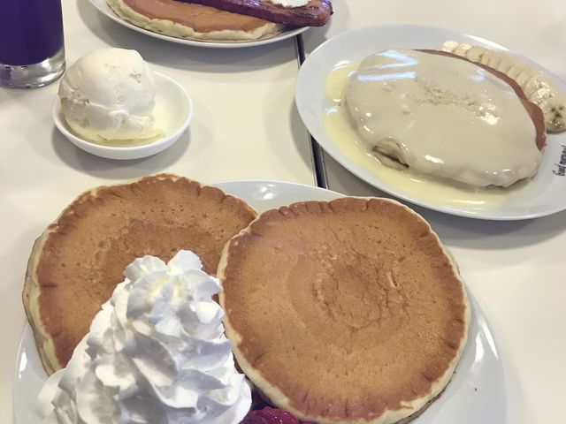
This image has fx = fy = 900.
- How wide does the scoop of vanilla ice cream at pixel (110, 96) measure?
- 58 millimetres.
- What is the longest measurement of the pancake covered in cream sauce at pixel (445, 118)?
- 130 millimetres.
- Which is nearer in depth, the small white dish at pixel (164, 114) or the pancake with whipped cream at pixel (115, 245)?
- The pancake with whipped cream.
- Work out how far the scoop of vanilla ice cream at pixel (110, 96) is from the camera's viewpoint.
- 523 millimetres.
